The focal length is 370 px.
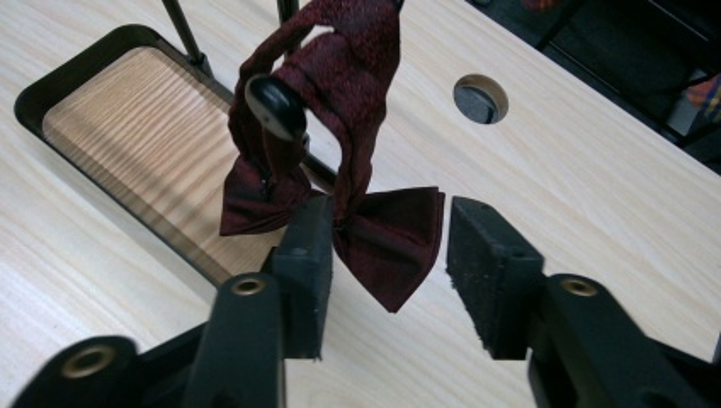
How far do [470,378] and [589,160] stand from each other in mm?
208

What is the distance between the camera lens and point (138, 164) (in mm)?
244

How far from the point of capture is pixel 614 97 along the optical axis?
1.18 metres

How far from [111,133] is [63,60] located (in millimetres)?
78

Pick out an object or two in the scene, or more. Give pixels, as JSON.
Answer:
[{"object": "dark red bow tie", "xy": [374, 233]}]

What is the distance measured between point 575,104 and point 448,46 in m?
0.13

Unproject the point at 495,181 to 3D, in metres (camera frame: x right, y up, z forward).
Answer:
(0.107, 0.018, 0.292)

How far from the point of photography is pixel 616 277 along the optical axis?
11.04 inches

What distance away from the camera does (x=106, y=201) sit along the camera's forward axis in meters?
0.24

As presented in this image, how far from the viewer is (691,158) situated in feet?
1.08

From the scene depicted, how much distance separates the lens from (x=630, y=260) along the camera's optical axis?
0.29m

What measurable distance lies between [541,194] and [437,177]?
0.283 ft

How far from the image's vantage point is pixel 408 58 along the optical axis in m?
0.32

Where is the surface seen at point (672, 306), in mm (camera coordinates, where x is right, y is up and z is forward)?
(238, -79, 280)

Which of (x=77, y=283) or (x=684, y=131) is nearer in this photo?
(x=77, y=283)

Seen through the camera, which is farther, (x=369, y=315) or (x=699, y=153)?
(x=699, y=153)

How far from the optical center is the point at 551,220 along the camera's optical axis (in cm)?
28.8

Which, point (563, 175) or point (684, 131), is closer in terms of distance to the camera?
point (563, 175)
